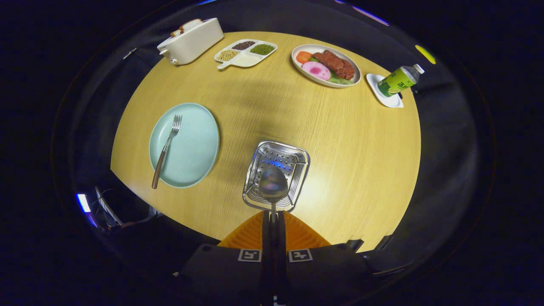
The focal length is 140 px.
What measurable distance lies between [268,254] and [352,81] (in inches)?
15.86

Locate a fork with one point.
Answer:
(166, 144)

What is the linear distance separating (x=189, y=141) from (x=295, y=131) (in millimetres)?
233

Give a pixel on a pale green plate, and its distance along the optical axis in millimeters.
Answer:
(193, 147), 267 millimeters

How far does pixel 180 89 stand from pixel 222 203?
0.37 metres

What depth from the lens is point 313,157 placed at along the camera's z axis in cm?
27.0

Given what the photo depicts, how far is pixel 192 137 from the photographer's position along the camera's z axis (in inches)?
10.57

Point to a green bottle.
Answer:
(398, 80)

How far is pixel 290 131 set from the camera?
10.78 inches

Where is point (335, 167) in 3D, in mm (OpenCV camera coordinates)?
(124, 21, 268)

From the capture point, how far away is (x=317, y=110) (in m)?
0.28

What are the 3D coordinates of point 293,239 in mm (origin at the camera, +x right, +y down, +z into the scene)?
(13, 69, 87)

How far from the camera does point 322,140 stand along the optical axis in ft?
0.89

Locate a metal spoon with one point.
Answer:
(273, 184)

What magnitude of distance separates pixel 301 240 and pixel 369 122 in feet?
1.09

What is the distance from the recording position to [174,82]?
0.28 m

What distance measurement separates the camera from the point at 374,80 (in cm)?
27.1

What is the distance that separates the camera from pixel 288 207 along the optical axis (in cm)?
26.4

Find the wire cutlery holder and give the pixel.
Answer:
(298, 155)
